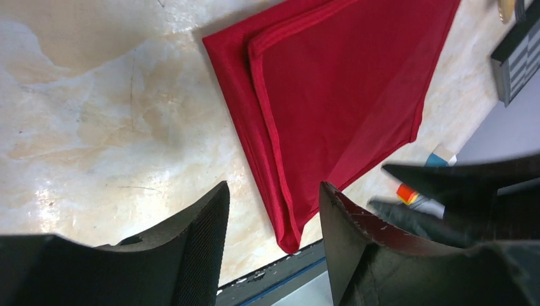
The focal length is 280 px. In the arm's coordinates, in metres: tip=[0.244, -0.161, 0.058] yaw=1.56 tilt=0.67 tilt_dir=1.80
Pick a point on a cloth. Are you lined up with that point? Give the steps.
Cloth: pixel (325, 63)
Going straight down, the gripper lands at: (229, 144)
Offset right in the image ≈ 0.074 m
Offset up in the image ≈ 0.037 m
Image right, in the arm's axes = (cos(yaw), sin(yaw)) = (cos(1.56), sin(1.56)) = (0.011, 1.000)
Image up, in the arm's axes = (-sin(yaw), cos(yaw)) = (-1.000, 0.011)
Move = offset right × image right + offset up × image up = 0.074 × (0.011, 1.000) + 0.037 × (-1.000, 0.011) = (-0.036, 0.074) m
Goal = tip + move = (0.244, -0.161) + (-0.036, 0.074) = (0.208, -0.087) m
Length of the move = √((-0.036)² + 0.074²) = 0.082 m
Lined up (within 0.02 m)? 0.082 ≥ 0.02, so no
